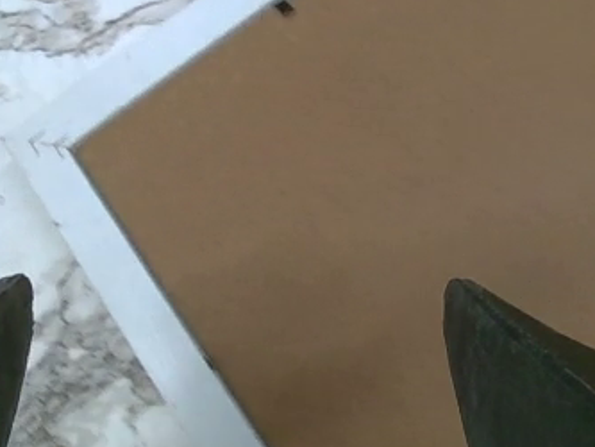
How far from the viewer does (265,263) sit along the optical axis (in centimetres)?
22.8

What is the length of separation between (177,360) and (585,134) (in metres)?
0.15

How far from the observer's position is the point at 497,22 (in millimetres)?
236

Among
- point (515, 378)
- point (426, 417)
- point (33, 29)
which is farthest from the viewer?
point (33, 29)

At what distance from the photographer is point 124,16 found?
26.9 centimetres

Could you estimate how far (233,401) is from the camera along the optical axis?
219 mm

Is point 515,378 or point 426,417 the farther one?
point 426,417

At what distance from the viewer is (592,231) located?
0.733ft

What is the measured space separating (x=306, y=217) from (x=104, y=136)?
0.247ft

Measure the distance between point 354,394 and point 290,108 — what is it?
0.314ft

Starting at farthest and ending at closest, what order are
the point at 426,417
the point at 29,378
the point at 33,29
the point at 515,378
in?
the point at 33,29, the point at 29,378, the point at 426,417, the point at 515,378

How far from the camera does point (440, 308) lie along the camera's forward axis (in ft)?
0.73

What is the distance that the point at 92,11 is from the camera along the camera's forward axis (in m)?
0.27

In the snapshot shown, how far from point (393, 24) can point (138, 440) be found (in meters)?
0.17

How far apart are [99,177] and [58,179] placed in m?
0.01

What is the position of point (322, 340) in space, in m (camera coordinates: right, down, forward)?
(0.008, 0.037, 0.223)

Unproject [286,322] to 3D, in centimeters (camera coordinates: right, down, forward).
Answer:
(-0.4, 3.2, 22.5)

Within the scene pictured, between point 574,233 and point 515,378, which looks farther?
point 574,233

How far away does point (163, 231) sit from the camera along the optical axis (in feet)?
0.76

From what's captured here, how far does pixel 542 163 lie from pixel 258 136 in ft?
0.30

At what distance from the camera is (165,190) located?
0.769 feet

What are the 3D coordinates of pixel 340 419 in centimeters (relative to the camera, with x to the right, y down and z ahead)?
(1.3, 6.1, 21.9)
